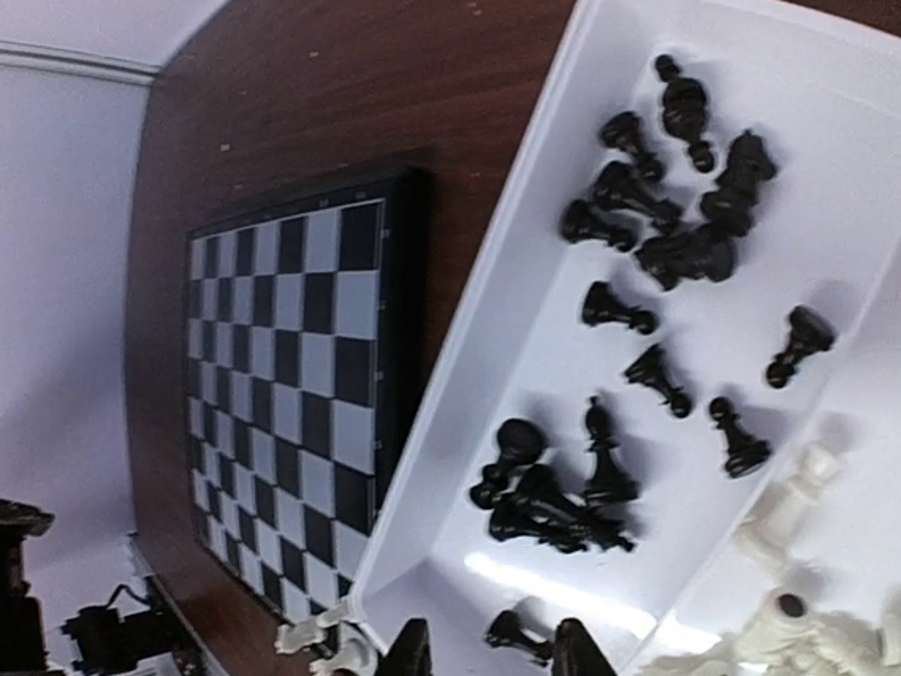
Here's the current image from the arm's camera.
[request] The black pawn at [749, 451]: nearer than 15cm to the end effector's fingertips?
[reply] yes
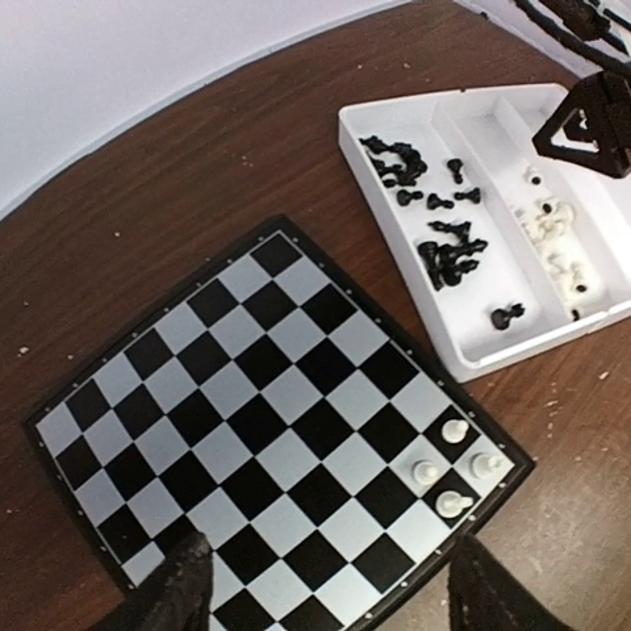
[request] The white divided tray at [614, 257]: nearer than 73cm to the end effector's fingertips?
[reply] yes
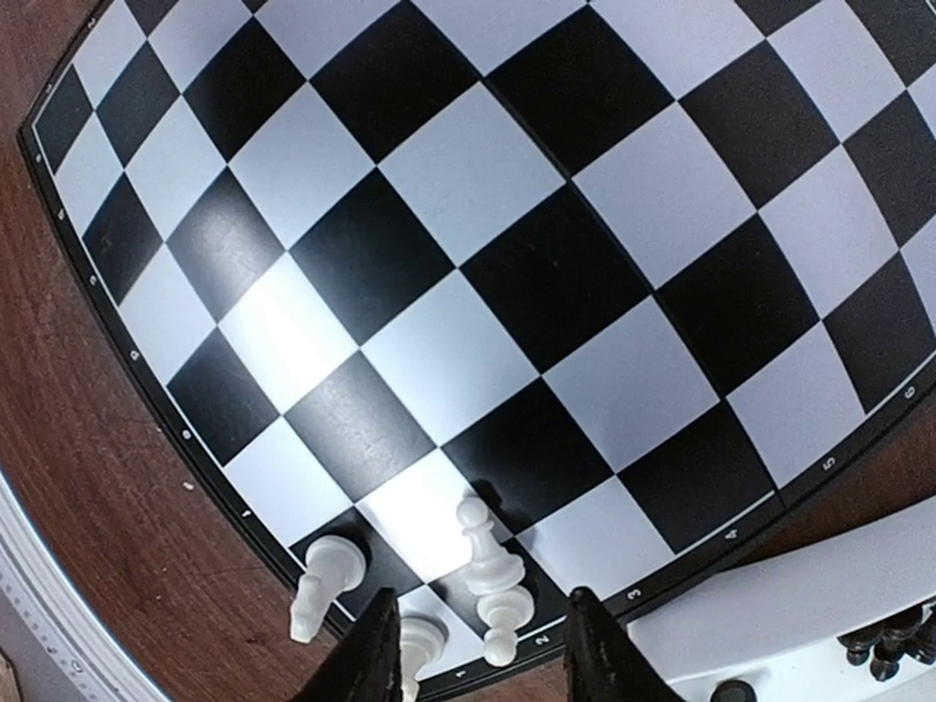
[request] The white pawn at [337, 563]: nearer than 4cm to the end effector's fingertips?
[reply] no
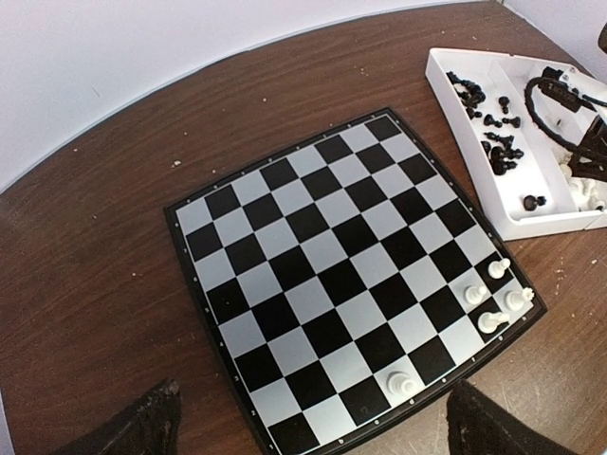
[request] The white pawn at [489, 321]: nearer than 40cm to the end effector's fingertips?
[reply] yes
